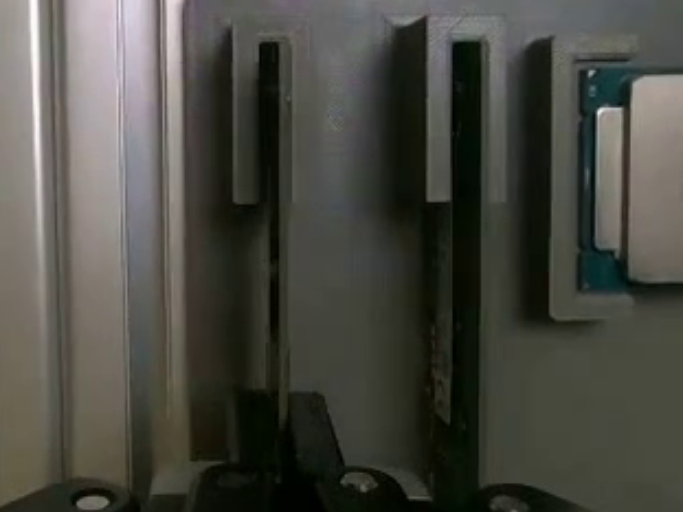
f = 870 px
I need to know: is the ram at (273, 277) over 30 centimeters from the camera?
nope
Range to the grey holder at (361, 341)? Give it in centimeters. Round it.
19
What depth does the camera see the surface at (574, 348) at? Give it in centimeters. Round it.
20
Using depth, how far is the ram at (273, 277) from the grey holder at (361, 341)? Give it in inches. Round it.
1
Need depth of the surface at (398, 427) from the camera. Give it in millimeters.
194
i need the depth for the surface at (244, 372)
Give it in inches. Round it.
7
